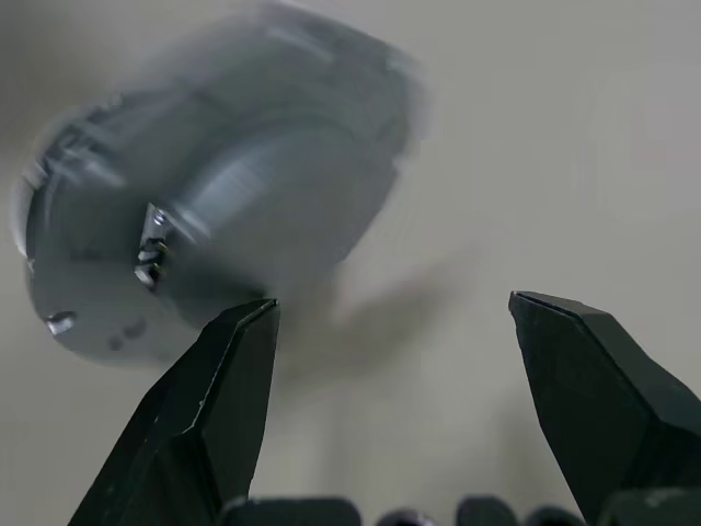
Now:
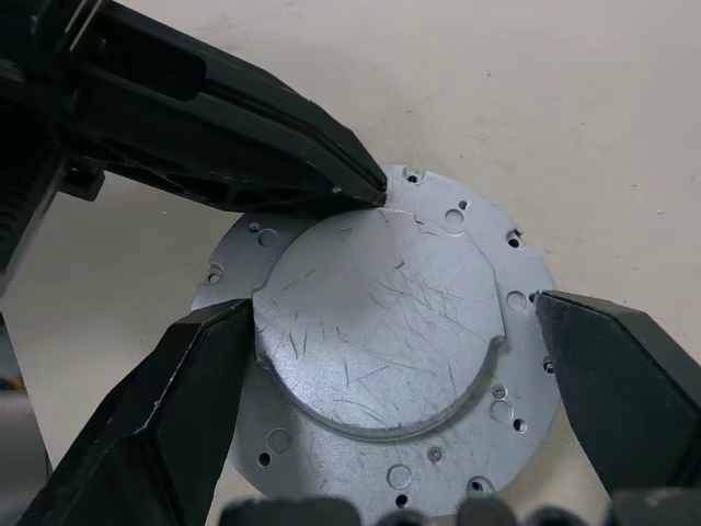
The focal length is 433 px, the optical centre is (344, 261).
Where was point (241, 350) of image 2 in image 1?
on the gripper
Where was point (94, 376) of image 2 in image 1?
out of view
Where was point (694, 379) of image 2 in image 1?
on the gripper
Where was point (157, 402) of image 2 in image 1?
on the gripper
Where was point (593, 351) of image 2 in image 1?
on the gripper
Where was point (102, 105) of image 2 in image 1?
out of view
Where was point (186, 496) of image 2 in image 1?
on the gripper
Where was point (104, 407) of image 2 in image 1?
on the gripper
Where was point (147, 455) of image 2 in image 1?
on the gripper
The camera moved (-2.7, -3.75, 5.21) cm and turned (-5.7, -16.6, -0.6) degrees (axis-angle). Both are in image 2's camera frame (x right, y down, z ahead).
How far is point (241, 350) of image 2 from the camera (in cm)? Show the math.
Same point in image 1: it moves with the camera, so can't triangulate
Depth by eye ≈ 9.2 cm
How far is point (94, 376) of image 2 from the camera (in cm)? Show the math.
Same point in image 1: out of view, so can't triangulate
Depth by eye ≈ 12.1 cm
